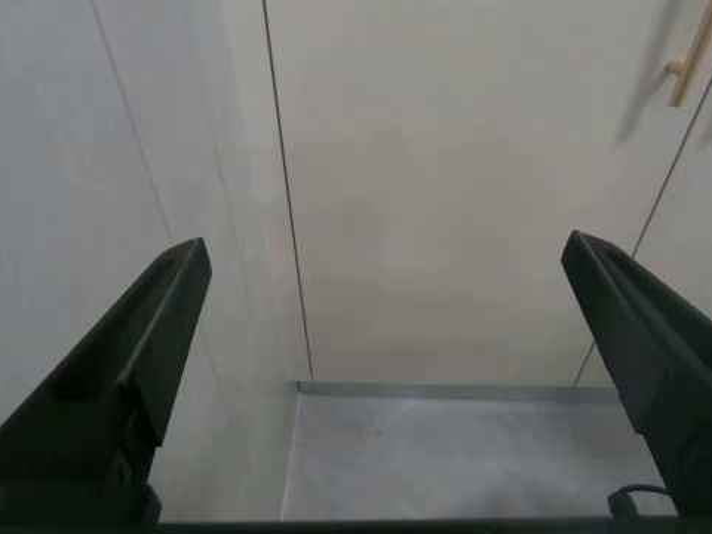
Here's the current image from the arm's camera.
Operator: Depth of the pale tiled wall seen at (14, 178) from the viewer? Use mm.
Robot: 163 mm
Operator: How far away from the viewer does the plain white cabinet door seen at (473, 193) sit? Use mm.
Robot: 512 mm
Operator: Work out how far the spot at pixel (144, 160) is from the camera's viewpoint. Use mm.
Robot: 250 mm
